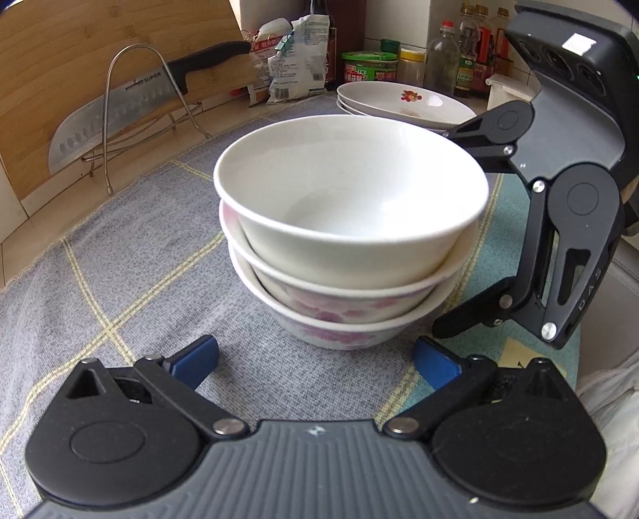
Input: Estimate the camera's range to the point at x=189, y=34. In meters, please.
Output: 0.268 m
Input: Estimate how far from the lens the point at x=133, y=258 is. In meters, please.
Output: 0.194 m
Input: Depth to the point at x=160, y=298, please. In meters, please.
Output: 0.171 m
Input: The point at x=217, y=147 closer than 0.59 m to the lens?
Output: Yes
